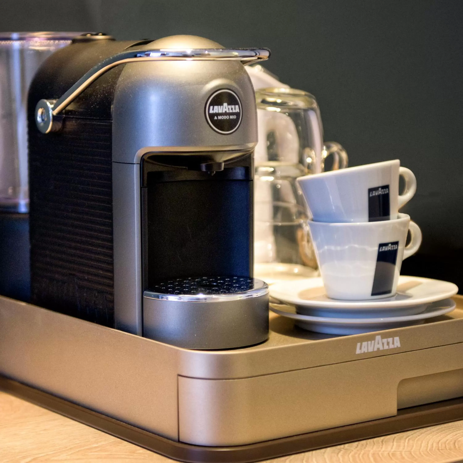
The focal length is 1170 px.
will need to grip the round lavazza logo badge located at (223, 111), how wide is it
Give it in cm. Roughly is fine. 3 cm
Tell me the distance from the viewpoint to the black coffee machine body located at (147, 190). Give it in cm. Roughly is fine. 93 cm
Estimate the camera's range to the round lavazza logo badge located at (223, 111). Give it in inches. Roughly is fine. 36 in
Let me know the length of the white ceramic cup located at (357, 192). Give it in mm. 94 mm
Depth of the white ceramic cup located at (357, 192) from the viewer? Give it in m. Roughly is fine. 0.98 m
